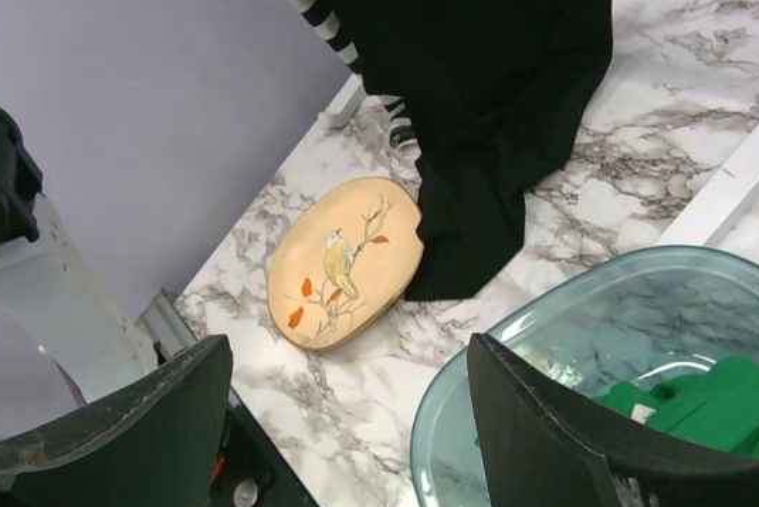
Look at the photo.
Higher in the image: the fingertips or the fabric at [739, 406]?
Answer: In the image, the fingertips appear higher than the fabric at [739, 406].
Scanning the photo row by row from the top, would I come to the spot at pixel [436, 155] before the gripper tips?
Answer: Yes.
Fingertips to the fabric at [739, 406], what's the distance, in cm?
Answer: My estimate: 22.0 cm.
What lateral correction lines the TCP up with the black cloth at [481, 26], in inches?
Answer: 4.1 in to the right, more or less.
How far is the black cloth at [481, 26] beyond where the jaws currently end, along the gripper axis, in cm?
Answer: 38.3 cm in the pointing direction.
